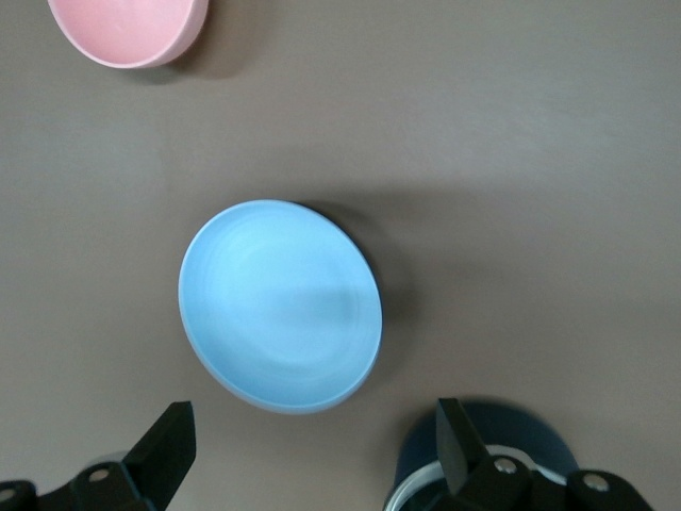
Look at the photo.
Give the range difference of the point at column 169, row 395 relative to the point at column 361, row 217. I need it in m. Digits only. 0.091
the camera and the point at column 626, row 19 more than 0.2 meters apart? Yes
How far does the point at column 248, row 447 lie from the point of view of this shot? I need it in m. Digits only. 0.442
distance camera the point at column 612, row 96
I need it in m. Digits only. 0.298
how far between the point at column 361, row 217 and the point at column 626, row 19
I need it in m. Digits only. 0.239
